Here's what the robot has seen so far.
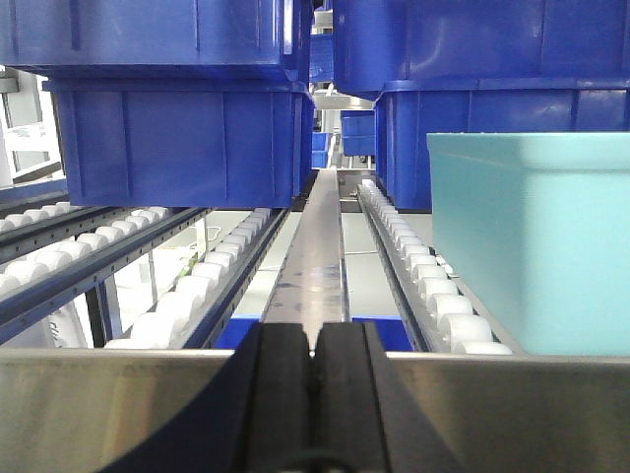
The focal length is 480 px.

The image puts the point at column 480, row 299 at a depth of 32.4 cm.
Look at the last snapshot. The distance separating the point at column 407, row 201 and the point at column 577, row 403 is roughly 50.3 cm.
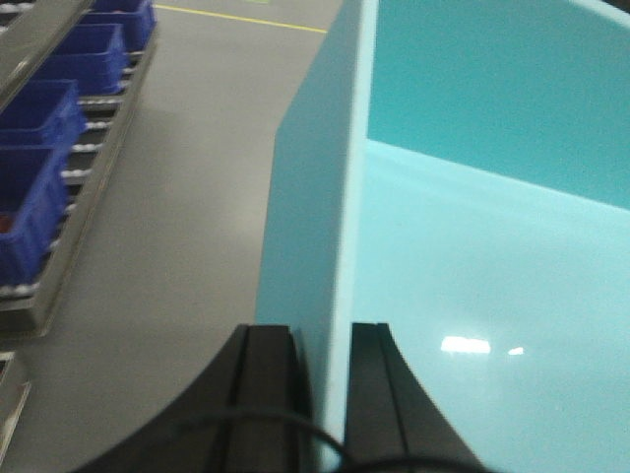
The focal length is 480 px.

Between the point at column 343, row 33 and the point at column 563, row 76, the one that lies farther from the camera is the point at column 563, row 76.
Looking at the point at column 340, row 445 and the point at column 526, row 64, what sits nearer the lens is the point at column 340, row 445.
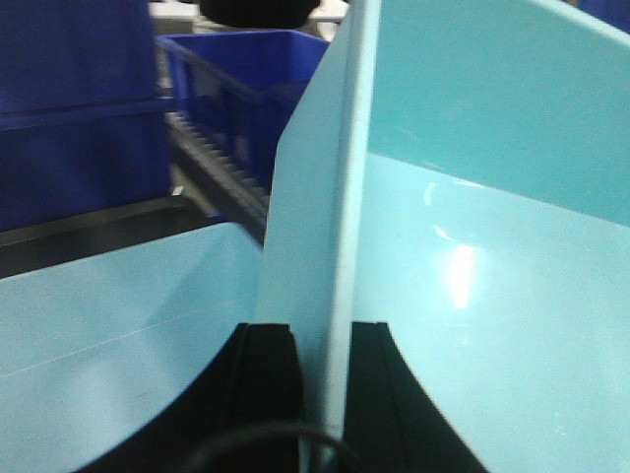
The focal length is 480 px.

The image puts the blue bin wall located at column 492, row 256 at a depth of 22.6 cm.
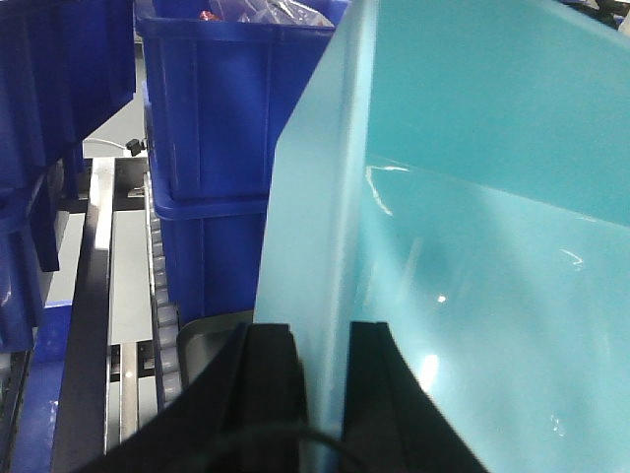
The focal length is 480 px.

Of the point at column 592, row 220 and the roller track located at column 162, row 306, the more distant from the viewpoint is the roller track located at column 162, row 306.
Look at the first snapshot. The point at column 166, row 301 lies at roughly 32.4 cm from the camera.
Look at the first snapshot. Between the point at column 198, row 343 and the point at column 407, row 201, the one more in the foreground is the point at column 198, row 343.
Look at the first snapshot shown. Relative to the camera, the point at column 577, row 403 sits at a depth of 17.9 cm.
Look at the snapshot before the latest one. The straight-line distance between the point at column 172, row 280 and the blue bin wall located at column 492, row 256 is 27.1 cm.
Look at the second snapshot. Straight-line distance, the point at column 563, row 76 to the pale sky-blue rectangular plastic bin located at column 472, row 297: 10.1 cm.
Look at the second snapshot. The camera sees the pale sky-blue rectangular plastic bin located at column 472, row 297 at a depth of 19.3 cm.
